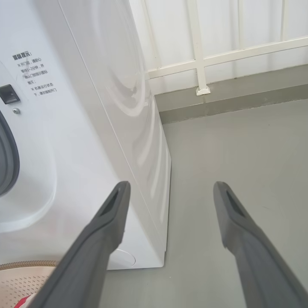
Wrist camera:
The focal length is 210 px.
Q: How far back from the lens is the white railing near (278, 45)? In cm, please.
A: Roughly 83.2 centimetres from the viewpoint.
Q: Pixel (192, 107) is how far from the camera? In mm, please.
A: Depth: 940 millimetres.
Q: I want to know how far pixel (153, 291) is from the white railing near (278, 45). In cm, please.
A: The distance is about 98.8 centimetres.
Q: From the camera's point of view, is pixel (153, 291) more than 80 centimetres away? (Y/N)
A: N
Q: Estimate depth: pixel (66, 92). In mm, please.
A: Approximately 224 millimetres.
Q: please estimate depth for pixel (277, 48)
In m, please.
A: About 0.837 metres from the camera.
